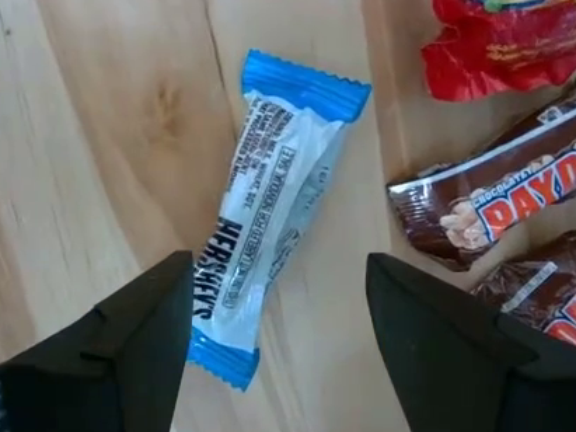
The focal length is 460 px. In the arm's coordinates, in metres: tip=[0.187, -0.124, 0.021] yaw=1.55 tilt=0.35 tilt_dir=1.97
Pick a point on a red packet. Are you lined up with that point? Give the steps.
Red packet: pixel (510, 6)
Spot straight below the gripper: (270, 260)
Gap right in the image: about 0.065 m
Gap up in the image: about 0.064 m
Image right, in the arm's axes = (cos(yaw), sin(yaw)) = (cos(1.55), sin(1.55)) = (0.021, 1.000)
Image up, in the arm's axes = (-sin(yaw), cos(yaw)) = (-1.000, 0.021)
Move = gap right * image right + gap up * image up = 0.065 * (0.021, 1.000) + 0.064 * (-1.000, 0.021) = (-0.063, 0.066) m
Goal = tip + move = (0.187, -0.124) + (-0.063, 0.066) = (0.124, -0.058) m
Length of the move = sqrt((-0.063)^2 + 0.066^2) = 0.091 m
Lined up (within 0.02 m)? 0.091 >= 0.02, so no
